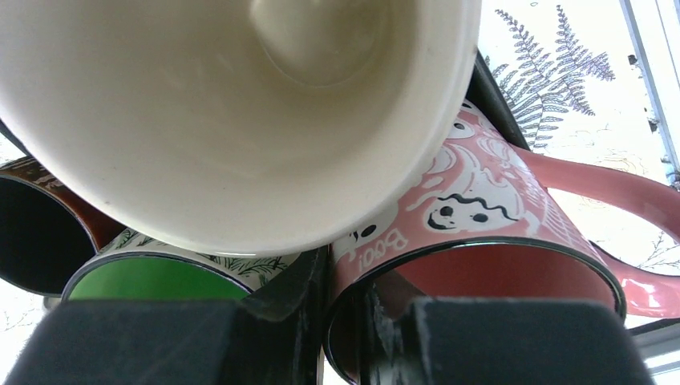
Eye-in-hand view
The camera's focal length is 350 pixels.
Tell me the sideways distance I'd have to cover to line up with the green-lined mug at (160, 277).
left 6.4 cm
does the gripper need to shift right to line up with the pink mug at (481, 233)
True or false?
true
